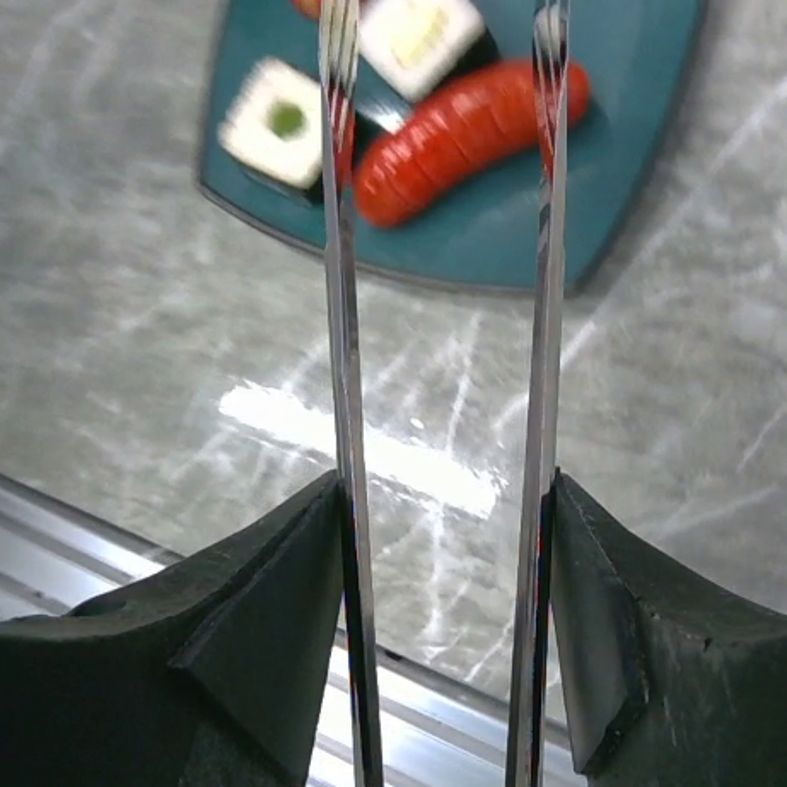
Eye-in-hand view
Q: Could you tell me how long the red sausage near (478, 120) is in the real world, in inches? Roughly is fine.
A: 3
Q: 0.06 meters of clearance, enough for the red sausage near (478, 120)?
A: yes
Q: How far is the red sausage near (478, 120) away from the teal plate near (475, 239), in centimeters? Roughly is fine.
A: 4
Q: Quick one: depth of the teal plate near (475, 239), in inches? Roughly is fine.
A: 10
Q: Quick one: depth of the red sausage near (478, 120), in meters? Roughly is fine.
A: 0.23
